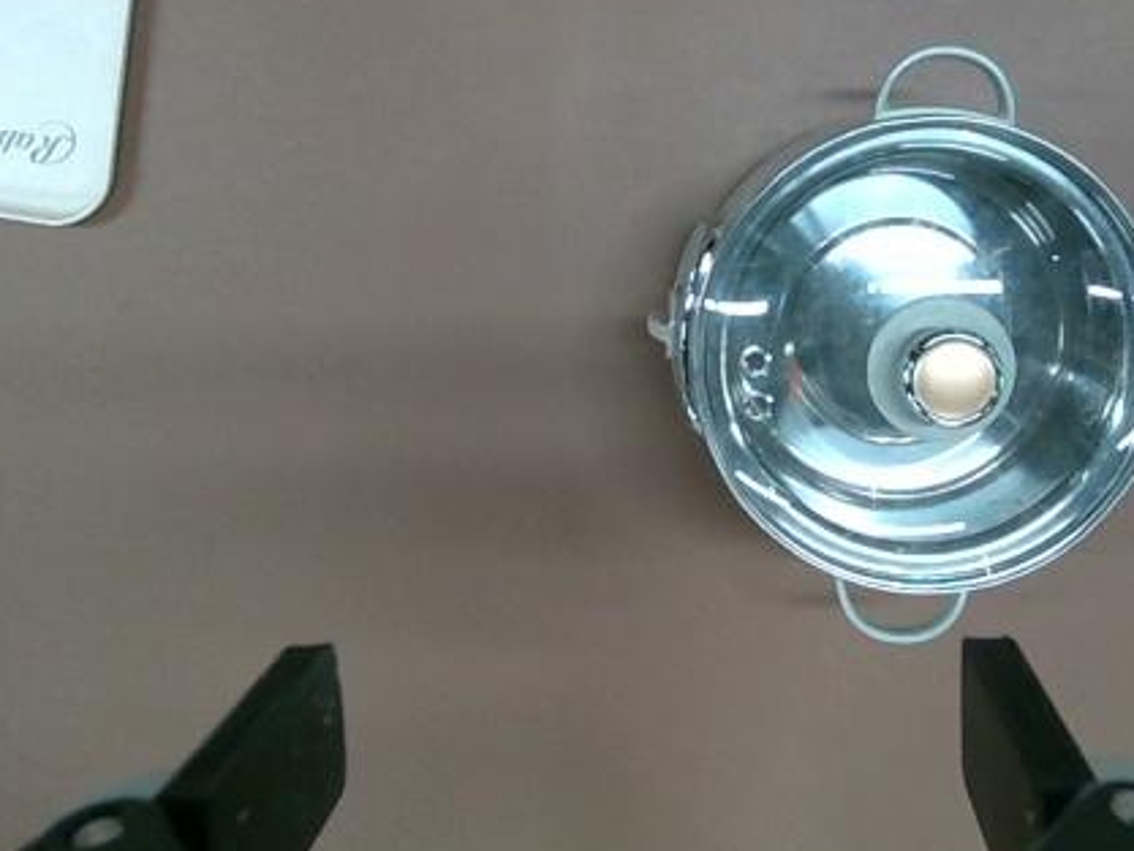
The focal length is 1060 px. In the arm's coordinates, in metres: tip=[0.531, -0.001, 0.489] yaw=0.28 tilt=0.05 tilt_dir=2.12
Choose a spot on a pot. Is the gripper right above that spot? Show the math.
Pot: at (912, 333)
Where the gripper would land: (704, 345)
Offset right in the image ≈ 0.097 m
Offset up in the image ≈ 0.012 m
Image right, in the arm's axes = (cos(yaw), sin(yaw)) = (cos(0.28), sin(0.28)) = (0.961, 0.276)
Image up, in the arm's axes = (-sin(yaw), cos(yaw)) = (-0.276, 0.961)
Move = offset right · image right + offset up · image up = 0.097 · (0.961, 0.276) + 0.012 · (-0.276, 0.961) = (0.090, 0.038) m
New position = tip + move = (0.531, -0.001) + (0.090, 0.038) = (0.621, 0.037) m
Distance to move = √(0.090² + 0.038²) = 0.098 m
Lined up (within 0.02 m)? 0.098 ≥ 0.02, so no
